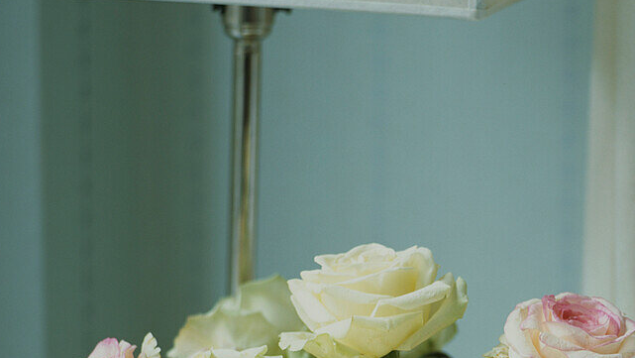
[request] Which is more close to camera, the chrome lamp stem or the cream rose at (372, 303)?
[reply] The cream rose.
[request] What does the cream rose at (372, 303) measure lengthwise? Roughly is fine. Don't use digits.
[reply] Ninety-six millimetres.
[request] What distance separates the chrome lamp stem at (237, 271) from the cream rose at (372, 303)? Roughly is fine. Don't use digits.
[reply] Two hundred eighty millimetres.
